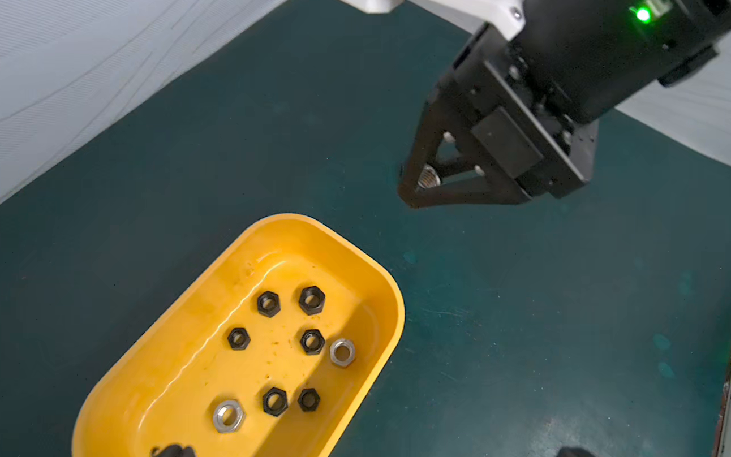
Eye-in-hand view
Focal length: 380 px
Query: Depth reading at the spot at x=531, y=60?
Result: 0.159 m
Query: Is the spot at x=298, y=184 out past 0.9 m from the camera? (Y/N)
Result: N
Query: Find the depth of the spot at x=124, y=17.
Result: 0.437 m
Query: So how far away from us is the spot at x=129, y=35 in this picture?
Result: 0.451 m
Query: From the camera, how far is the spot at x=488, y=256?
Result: 0.421 m
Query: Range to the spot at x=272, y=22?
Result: 0.581 m
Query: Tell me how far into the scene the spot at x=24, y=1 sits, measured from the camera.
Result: 0.360 m
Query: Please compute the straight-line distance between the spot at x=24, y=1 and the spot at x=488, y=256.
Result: 0.496 m
